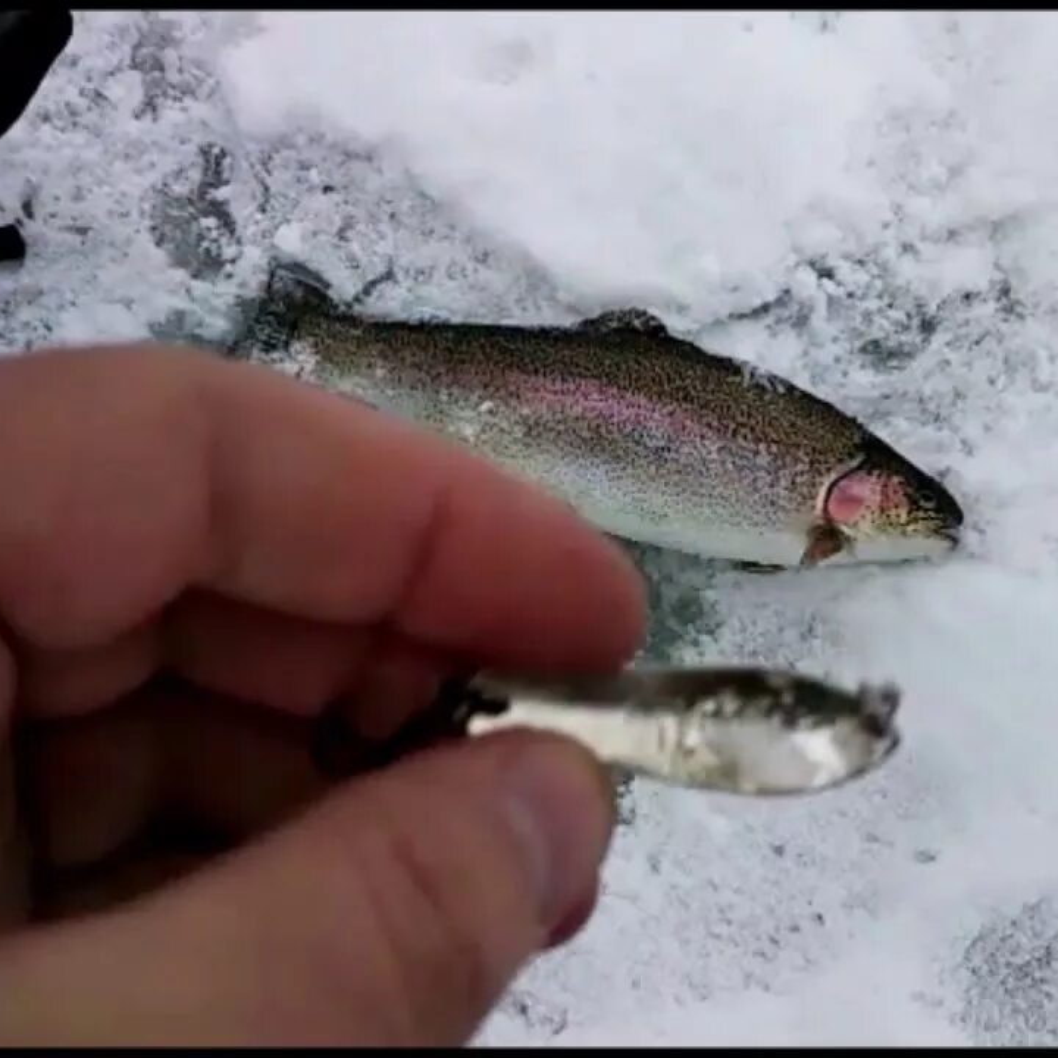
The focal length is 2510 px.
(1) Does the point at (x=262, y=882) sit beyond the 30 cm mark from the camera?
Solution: No
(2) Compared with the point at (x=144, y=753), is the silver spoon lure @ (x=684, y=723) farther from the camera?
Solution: No
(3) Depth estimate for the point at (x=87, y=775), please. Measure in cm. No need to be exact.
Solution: 29 cm
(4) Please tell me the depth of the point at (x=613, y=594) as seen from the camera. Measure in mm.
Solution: 280 mm
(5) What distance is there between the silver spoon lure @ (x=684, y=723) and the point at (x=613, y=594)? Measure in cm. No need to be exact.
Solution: 3 cm
